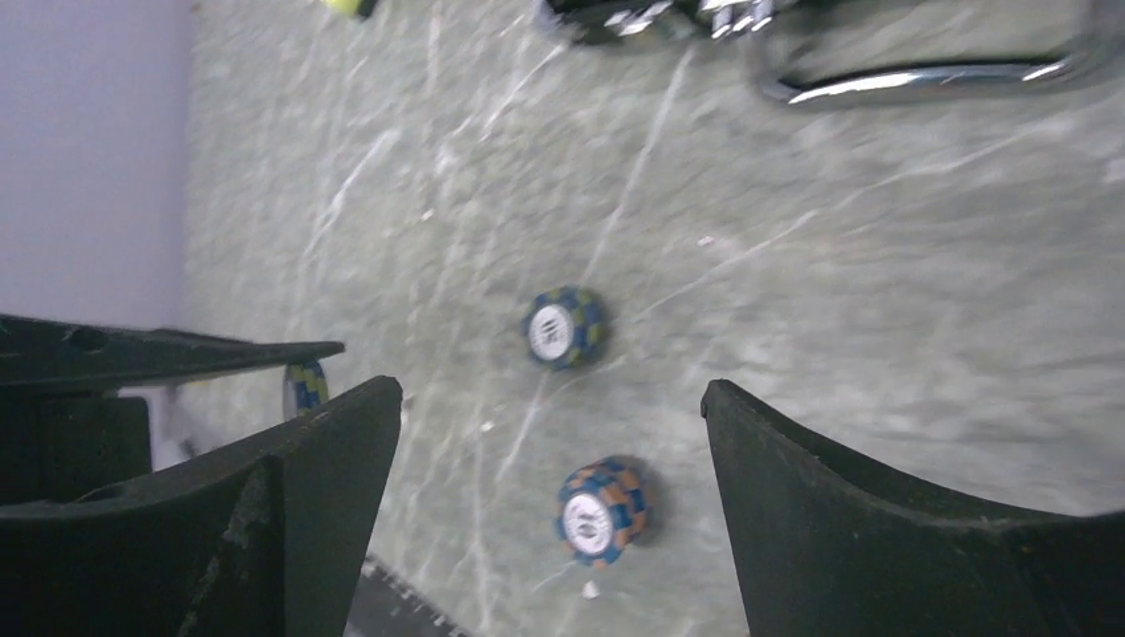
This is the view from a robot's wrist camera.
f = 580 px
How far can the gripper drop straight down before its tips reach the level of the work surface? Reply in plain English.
The fingertips are 0.114 meters off the work surface.

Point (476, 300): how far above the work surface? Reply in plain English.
Relative to the work surface, the height of point (476, 300) is 0.000 meters.

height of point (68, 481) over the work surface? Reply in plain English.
Relative to the work surface, the height of point (68, 481) is 0.195 meters.

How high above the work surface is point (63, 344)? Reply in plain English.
Relative to the work surface, the height of point (63, 344) is 0.195 meters.

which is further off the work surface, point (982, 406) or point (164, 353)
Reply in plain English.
Of point (982, 406) and point (164, 353), point (164, 353) is higher.

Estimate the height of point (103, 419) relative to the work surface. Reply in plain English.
Relative to the work surface, the height of point (103, 419) is 0.186 meters.

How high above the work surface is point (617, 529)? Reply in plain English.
Point (617, 529) is 0.023 meters above the work surface.

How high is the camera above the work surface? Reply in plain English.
The lens's height over the work surface is 0.223 meters.

